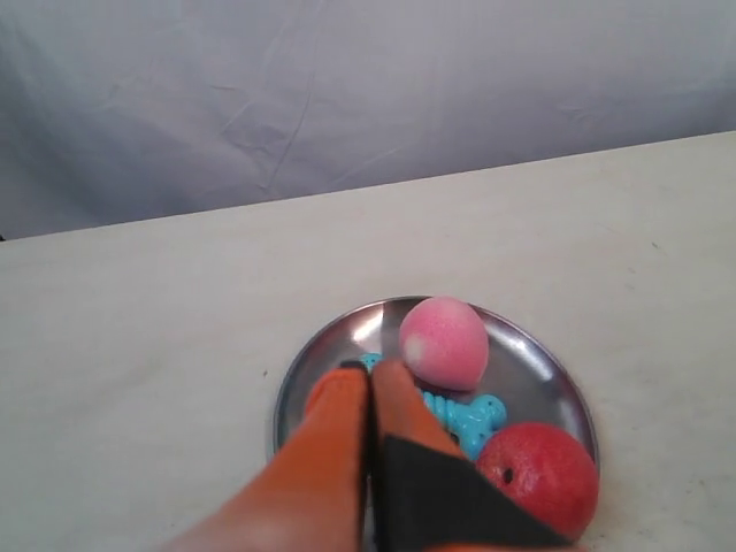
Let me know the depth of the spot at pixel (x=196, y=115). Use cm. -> 74.6 cm
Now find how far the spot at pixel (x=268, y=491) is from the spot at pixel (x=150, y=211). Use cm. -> 83.0 cm
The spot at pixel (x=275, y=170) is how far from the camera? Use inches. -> 32.9 in
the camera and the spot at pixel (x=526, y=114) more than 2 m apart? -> no
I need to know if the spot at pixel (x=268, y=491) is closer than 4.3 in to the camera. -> yes
